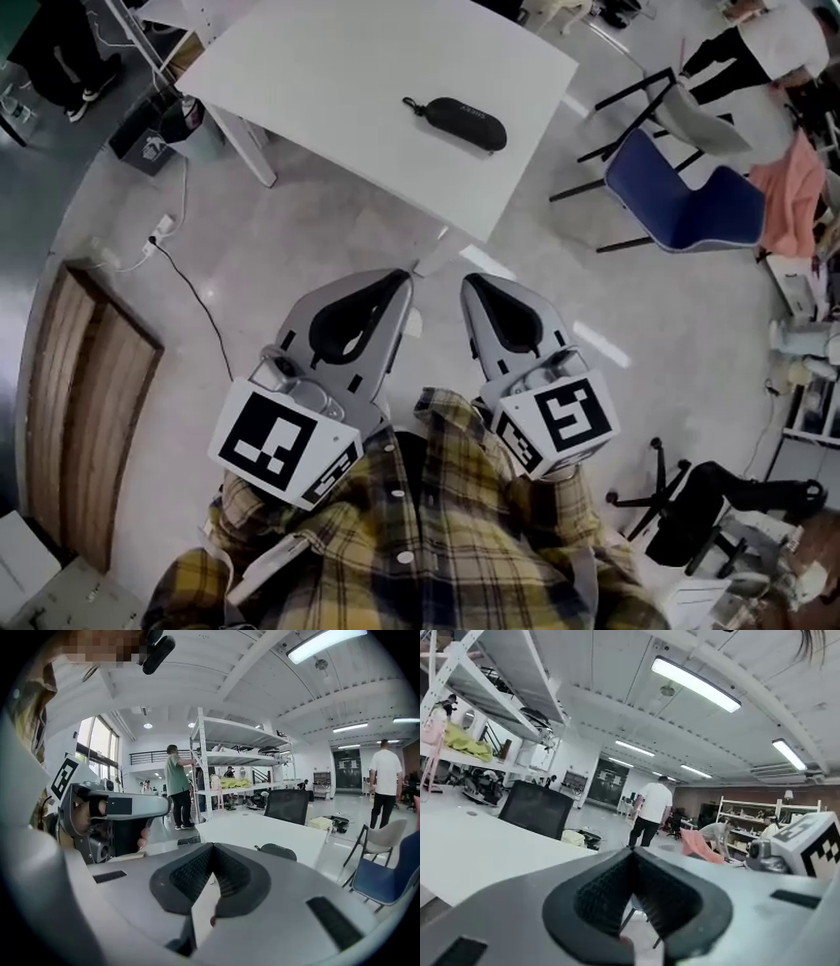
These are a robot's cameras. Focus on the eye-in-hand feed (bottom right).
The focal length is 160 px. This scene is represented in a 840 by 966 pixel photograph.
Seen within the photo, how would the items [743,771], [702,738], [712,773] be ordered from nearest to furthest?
[702,738], [743,771], [712,773]

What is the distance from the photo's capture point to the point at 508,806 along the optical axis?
98.7cm

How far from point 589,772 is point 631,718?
2554 millimetres

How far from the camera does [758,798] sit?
368.9 centimetres

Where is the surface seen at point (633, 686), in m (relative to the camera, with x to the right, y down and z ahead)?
(0.058, -1.917, 2.253)

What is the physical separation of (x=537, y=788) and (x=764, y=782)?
202.87 inches

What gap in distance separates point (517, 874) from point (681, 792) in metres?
6.460

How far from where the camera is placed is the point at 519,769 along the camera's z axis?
1.325 m

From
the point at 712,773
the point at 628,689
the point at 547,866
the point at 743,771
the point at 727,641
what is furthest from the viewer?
the point at 712,773

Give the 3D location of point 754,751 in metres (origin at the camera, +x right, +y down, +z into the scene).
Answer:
(2.848, -0.965, 2.878)

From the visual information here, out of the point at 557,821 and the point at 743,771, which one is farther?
the point at 743,771

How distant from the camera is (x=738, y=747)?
303.2cm

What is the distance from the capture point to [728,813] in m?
4.496

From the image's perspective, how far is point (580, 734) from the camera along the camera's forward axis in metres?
4.770

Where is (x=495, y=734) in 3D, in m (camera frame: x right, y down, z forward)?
(-4.629, -2.001, 4.044)

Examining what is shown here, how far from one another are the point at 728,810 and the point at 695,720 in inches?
131.47

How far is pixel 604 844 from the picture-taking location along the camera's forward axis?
128.55 inches

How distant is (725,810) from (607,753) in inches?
175.74

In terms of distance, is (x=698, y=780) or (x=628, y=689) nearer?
(x=628, y=689)

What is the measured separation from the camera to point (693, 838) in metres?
2.500

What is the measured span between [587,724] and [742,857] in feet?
19.522

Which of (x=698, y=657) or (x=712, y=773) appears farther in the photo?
(x=712, y=773)

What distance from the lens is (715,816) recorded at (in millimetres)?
4990
